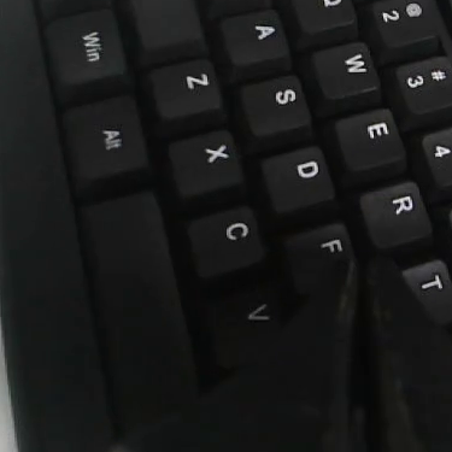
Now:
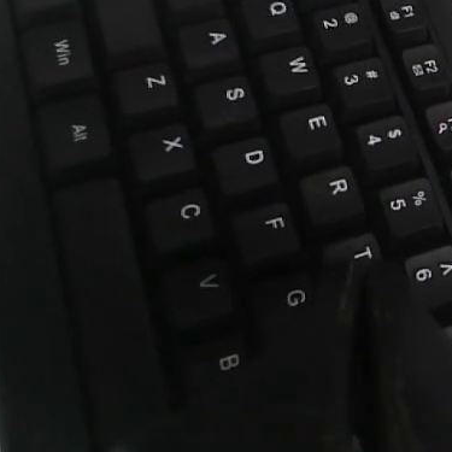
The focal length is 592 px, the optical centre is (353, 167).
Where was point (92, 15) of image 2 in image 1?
[124, 4]
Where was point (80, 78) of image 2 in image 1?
[112, 77]
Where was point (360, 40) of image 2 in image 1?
[425, 36]
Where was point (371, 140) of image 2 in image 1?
[439, 151]
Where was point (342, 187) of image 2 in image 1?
[407, 205]
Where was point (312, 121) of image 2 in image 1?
[372, 128]
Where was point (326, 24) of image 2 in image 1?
[385, 17]
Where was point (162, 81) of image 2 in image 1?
[204, 81]
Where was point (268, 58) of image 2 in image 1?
[321, 55]
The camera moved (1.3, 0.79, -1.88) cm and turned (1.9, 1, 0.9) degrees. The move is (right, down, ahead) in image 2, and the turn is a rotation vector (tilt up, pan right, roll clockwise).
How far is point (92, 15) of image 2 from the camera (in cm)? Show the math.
Match in image 1: (124, 4)
Lens distortion: small
Corrected for the turn = (124, 4) rotated by (-1.9, -1, -0.9) degrees = (112, 28)
Shift in x = 112 − 92 = 20 px
Pixels from centre = 112 − 353 = -241 px
Depth = (focal length × move right − pixels from centre × move ahead) / shift = (592 × 1.3 − (-241) × (-1.88)) / 20 = (769.6 − 453.08) / 20 = 316.52 / 20 = 15.8 cm
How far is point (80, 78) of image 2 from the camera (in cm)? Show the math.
Match in image 1: (112, 77)
Lens distortion: small
Corrected for the turn = (112, 77) rotated by (-1.9, -1, -0.9) degrees = (100, 100)
Shift in y = 100 − 78 = 22 px
Pixels from centre = 100 − 167 = -67 px
Depth = (focal length × move down − pixels from centre × move ahead) / shift = (592 × 0.79 − (-67) × (-1.88)) / 22 = (467.68 − 125.96) / 22 = 341.72 / 22 = 15.5 cm
